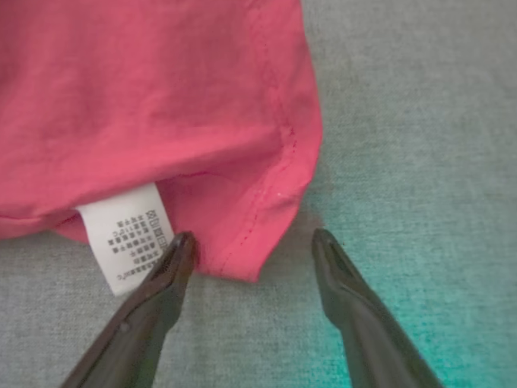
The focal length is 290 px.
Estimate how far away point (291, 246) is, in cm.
10.1
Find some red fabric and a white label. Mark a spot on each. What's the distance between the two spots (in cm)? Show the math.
Red fabric: pixel (67, 89), depth ≈ 10.1 cm
White label: pixel (130, 234), depth ≈ 9.7 cm
Offset in the image plane ≈ 5.6 cm
Depth offset = 10.1 − 9.7 = 0.4 cm
Straight-line distance = √(offset in the image plane² + depth offset²) = √(5.6² + 0.4²) = 5.6 cm
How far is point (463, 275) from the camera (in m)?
0.091
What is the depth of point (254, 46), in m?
0.095
